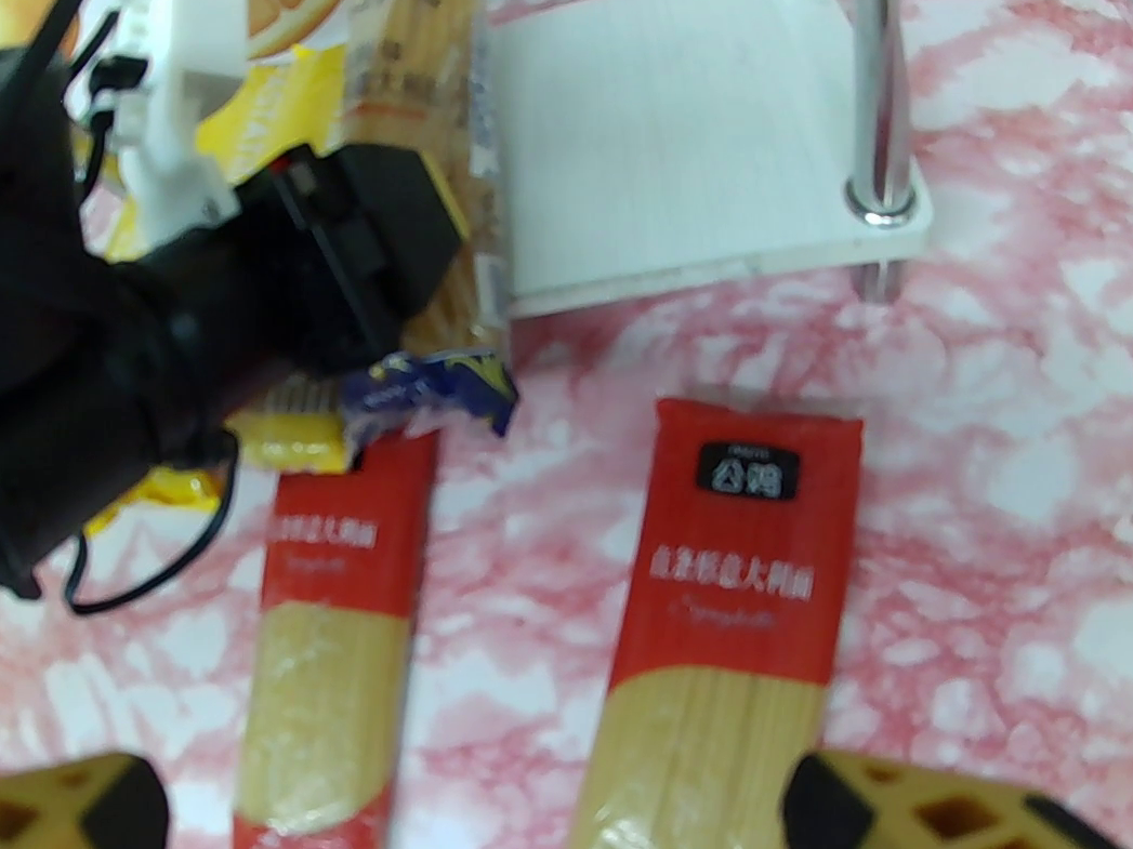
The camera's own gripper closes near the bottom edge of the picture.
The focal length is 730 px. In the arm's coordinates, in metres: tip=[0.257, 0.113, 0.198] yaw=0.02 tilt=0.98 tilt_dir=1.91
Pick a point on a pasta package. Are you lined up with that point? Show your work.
Pasta package: at (343, 560)
Spot straight below the gripper: (690, 779)
Offset right in the image ≈ -0.147 m
Offset up in the image ≈ 0.103 m
Image right, in the arm's axes = (cos(yaw), sin(yaw)) = (cos(0.02), sin(0.02)) = (1.000, 0.020)
Image up, in the arm's axes = (-sin(yaw), cos(yaw)) = (-0.020, 1.000)
Move = offset right × image right + offset up × image up = -0.147 × (1.000, 0.020) + 0.103 × (-0.020, 1.000) = (-0.149, 0.100) m
Target = tip + move = (0.257, 0.113) + (-0.149, 0.100) = (0.108, 0.213) m
Length of the move = √((-0.149)² + 0.100²) = 0.179 m
Lined up (within 0.02 m)? 0.179 ≥ 0.02, so no
